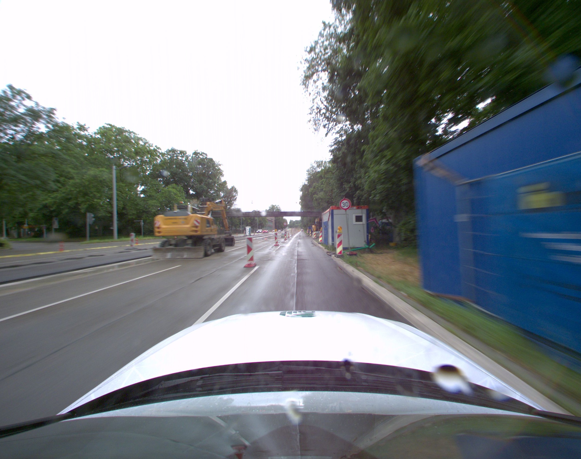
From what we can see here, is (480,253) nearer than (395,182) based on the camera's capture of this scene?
Yes

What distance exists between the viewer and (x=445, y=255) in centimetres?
380

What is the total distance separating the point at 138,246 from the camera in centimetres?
2131

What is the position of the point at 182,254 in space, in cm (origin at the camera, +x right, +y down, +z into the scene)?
(-610, 139, 1184)

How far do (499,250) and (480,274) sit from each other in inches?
20.4

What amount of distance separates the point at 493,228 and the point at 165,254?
43.4ft

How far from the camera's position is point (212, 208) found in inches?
629

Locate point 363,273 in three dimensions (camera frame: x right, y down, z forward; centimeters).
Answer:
(214, 138, 679)

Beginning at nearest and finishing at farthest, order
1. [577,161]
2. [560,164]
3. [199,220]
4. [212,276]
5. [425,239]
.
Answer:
[577,161] < [560,164] < [425,239] < [212,276] < [199,220]

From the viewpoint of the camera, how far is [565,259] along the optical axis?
2.05 metres

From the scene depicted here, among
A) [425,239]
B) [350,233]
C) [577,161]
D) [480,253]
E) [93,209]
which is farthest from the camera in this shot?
[93,209]

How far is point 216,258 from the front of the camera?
38.3 ft

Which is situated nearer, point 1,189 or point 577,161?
point 577,161

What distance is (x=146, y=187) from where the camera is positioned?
43.0m

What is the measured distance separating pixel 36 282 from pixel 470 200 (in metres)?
11.3

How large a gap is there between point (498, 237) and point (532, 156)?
37.6 inches

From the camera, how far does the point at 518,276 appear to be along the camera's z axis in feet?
8.16

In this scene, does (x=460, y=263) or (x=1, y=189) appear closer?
(x=460, y=263)

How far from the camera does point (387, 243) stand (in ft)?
52.1

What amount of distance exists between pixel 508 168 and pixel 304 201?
63.3 metres

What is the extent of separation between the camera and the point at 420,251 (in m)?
4.52

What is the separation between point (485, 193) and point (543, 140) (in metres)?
0.77

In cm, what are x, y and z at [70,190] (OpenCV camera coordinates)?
(-3603, -603, 3496)
